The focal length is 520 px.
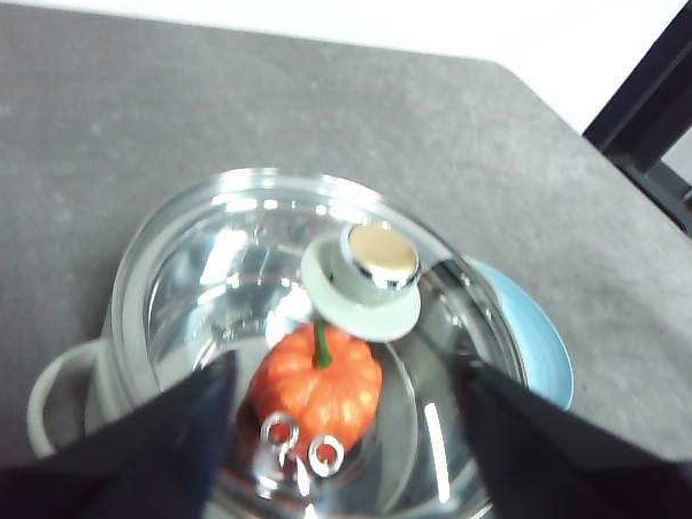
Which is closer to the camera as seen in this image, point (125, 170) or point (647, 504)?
point (647, 504)

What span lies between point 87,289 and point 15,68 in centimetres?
30.3

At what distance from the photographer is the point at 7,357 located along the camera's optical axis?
0.353 meters

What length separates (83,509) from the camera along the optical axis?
54 millimetres

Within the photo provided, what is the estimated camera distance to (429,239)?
1.251 feet

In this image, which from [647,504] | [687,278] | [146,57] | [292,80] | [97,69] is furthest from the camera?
[687,278]

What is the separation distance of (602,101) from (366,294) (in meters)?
1.468

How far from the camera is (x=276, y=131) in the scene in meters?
0.657

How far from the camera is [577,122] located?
149.3cm

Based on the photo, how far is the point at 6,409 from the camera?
33.2cm

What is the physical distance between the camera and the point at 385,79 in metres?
0.881

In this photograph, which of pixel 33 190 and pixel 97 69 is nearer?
pixel 33 190

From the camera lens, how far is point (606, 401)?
55.0 cm

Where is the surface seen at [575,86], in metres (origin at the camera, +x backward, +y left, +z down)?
(-1.363, -0.596, -0.450)

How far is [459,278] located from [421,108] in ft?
1.819

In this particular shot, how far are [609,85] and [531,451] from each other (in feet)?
5.203

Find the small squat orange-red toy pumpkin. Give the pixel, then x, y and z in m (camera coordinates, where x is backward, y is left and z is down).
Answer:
(317, 384), at (-0.306, 0.017, 0.073)

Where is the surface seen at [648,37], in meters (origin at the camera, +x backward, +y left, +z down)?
(-1.315, -0.761, -0.560)
